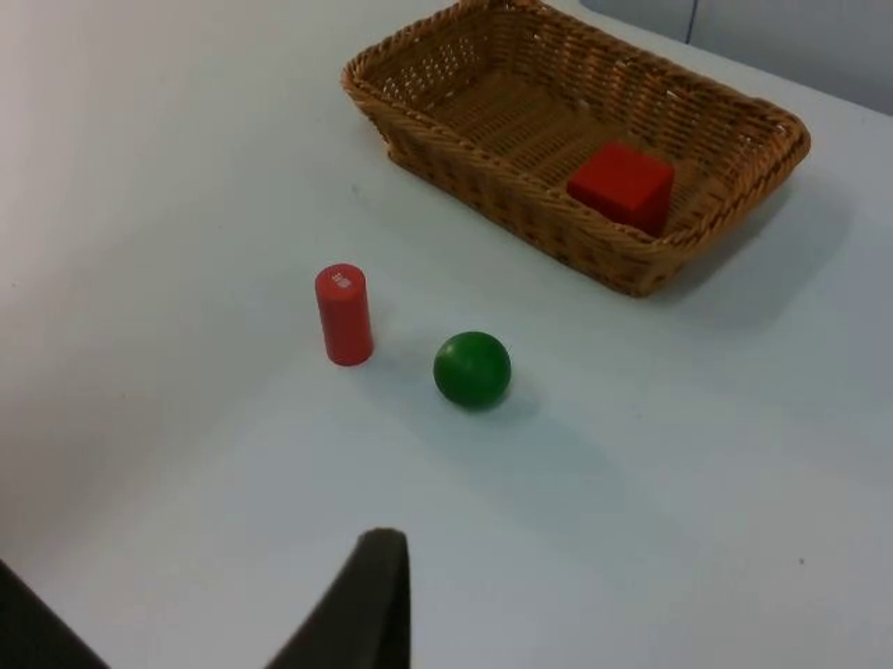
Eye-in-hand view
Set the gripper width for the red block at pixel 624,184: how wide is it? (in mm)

~61 millimeters

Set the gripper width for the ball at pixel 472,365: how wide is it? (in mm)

~42 millimeters

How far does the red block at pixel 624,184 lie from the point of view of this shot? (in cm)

~52.4 centimeters

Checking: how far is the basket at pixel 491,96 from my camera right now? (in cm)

~68.9 centimeters

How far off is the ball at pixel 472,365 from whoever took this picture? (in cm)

~47.0 centimeters

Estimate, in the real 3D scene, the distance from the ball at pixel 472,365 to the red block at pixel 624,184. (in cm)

~15.6 centimeters

